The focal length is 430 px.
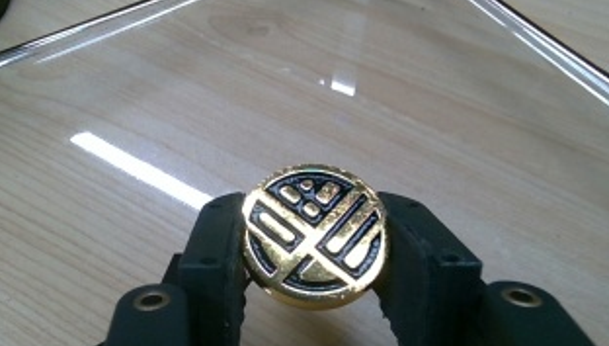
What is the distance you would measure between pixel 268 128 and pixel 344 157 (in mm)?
31

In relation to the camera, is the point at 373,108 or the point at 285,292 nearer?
the point at 285,292

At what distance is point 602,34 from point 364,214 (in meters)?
0.182

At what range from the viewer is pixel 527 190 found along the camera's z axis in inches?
6.18

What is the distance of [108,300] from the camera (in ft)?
0.412

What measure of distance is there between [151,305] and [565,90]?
0.605ft

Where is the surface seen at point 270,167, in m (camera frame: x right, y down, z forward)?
(-0.013, -0.002, 0.155)

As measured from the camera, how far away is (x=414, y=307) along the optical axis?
0.076 m

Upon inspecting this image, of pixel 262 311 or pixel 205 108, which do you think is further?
pixel 205 108

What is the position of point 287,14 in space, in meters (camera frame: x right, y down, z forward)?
(-0.008, -0.073, 0.199)

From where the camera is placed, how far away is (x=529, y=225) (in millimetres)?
149

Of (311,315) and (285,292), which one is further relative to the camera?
(311,315)

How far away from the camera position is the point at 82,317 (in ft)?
0.401

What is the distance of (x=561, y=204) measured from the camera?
155 mm

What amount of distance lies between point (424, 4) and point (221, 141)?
0.394 feet

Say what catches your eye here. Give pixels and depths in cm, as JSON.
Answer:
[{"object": "round gold-and-black knob", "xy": [315, 237], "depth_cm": 8.5}]

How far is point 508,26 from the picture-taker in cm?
20.3

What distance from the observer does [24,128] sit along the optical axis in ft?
0.515
